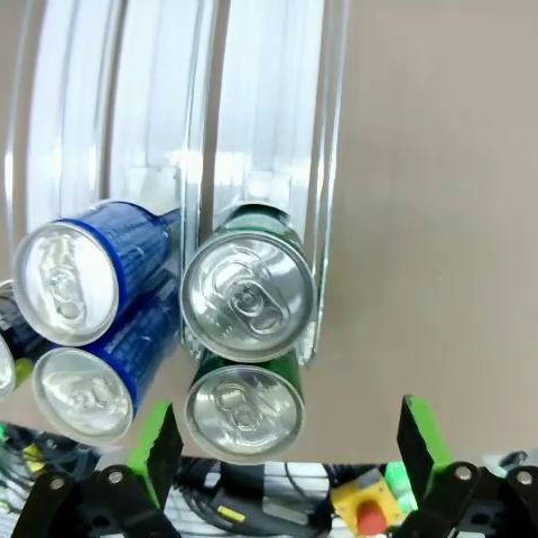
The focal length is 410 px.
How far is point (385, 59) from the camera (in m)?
0.26
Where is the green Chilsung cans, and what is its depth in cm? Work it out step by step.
Position in the image: (248, 294)
Endpoints: (205, 243), (301, 334)
Apparent span = sqrt((301 - 205)**2 + (334 - 243)**2) = 132 px
True span ~ 5.0 cm
Distance = focal length * true span / apparent span = 410 * 5.0 / 132 = 15.5 cm
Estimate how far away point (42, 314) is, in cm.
14.8
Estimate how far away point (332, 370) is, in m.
0.32
